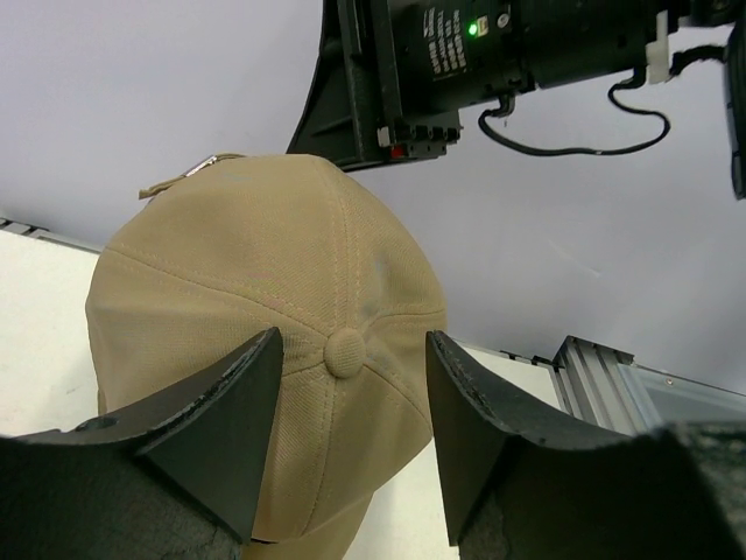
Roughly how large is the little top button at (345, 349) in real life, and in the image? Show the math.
Actual span: about 1.8 cm
Endpoints: (345, 328), (345, 378)
Apparent span = 378 - 328 = 50 px
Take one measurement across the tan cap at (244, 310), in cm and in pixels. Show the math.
Actual span: about 15.1 cm
Endpoints: (144, 208), (400, 468)
Apparent span = sqrt((400 - 144)^2 + (468 - 208)^2) = 365 px
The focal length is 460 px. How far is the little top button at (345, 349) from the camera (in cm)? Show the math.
Distance = focal length * actual span / apparent span = 460 * 1.8 / 50 = 16.6 cm
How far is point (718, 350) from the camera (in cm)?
59.0
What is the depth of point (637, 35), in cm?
18.4
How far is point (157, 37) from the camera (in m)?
0.440
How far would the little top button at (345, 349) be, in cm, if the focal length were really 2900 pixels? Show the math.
Distance = focal length * actual span / apparent span = 2900 * 1.8 / 50 = 104.4 cm
